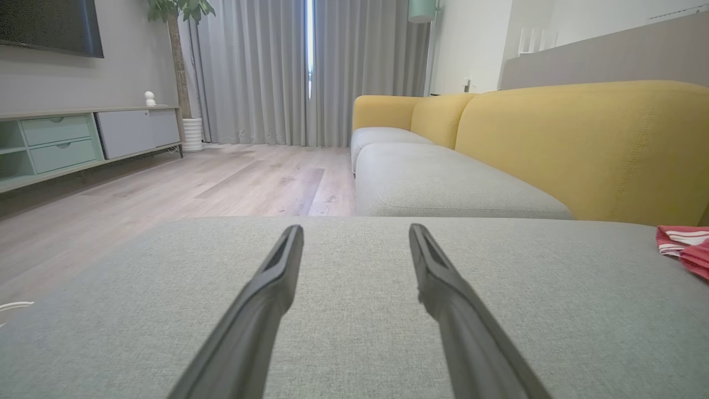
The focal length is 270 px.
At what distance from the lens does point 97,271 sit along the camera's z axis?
1.062ft

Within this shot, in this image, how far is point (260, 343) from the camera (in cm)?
6.5

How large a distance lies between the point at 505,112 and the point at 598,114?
46.7 centimetres

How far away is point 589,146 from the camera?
714 millimetres

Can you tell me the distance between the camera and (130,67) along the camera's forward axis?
7.647ft

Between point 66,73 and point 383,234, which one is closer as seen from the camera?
point 383,234

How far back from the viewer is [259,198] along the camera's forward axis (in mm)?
1650

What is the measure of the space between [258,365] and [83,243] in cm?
150.9

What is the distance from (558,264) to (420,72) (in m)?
3.618

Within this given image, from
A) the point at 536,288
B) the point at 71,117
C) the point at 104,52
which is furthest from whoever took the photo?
the point at 104,52

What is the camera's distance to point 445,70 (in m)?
2.726

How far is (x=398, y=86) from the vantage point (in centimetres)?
345.9

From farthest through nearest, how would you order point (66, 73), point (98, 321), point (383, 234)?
1. point (66, 73)
2. point (383, 234)
3. point (98, 321)

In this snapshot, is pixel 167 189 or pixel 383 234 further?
pixel 167 189

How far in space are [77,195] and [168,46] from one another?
2.091 m

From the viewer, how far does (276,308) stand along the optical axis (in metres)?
0.077

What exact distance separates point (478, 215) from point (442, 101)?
59.26 inches

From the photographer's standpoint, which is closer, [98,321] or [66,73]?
[98,321]

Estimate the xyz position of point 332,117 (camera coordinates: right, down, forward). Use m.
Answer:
(-0.295, -1.239, 3.573)

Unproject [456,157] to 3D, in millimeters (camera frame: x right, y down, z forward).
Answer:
(441, -231, 1170)

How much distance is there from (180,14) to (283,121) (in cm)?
152.4

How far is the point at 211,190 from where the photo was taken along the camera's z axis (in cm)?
176.0

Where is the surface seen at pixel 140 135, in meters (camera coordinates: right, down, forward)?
(-1.685, -0.594, 2.077)
